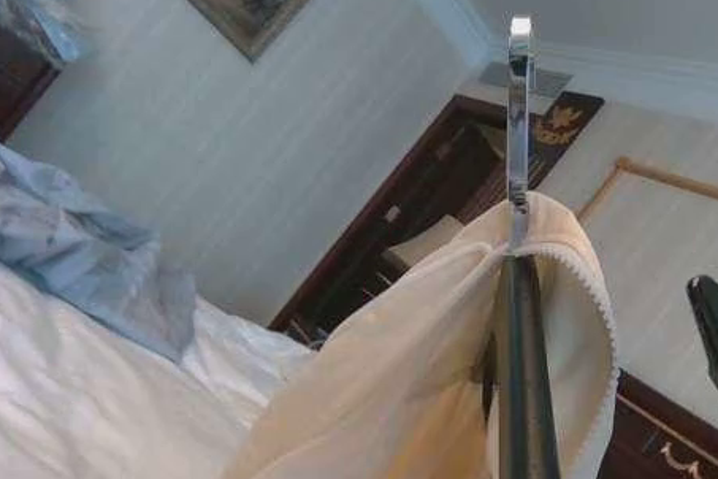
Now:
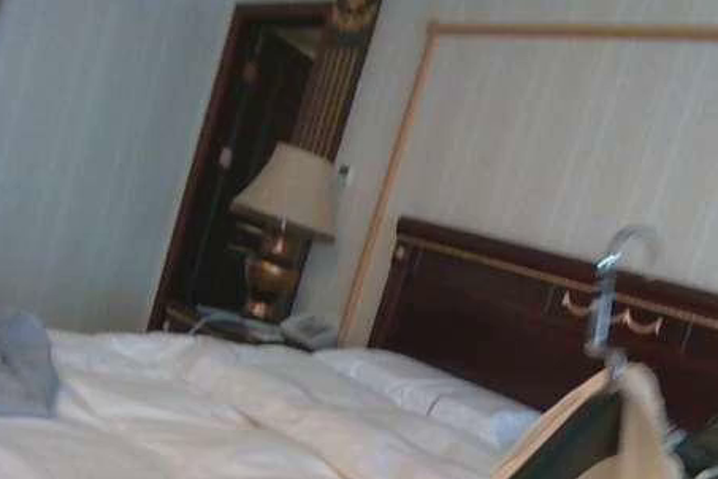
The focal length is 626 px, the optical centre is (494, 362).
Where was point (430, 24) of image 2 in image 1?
[619, 160]
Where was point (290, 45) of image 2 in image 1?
[486, 140]
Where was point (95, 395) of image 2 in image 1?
[215, 361]
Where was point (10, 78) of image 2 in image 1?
[254, 94]
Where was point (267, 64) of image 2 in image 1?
[460, 149]
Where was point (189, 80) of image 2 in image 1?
[390, 141]
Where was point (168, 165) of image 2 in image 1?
[343, 203]
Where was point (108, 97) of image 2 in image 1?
[320, 133]
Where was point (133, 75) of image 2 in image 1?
[348, 122]
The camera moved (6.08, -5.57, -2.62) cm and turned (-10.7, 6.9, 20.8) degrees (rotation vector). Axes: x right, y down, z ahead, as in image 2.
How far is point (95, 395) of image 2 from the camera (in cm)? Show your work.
In image 1: (215, 361)
Lens distortion: small
Without the rotation = (215, 361) rotated by (10.7, -6.9, -20.8) degrees = (117, 363)
Disparity in y = 363 - 395 = -32 px
Pixels from centre = 363 - 362 = 1 px
Depth = (focal length * move down - pixels from centre * move ahead) / disparity = (626 * (-5.57) - 1 * (-2.62)) / (-32) = (-3486.82 - (-2.62)) / (-32) = -3484.2 / (-32) = 108.9 cm
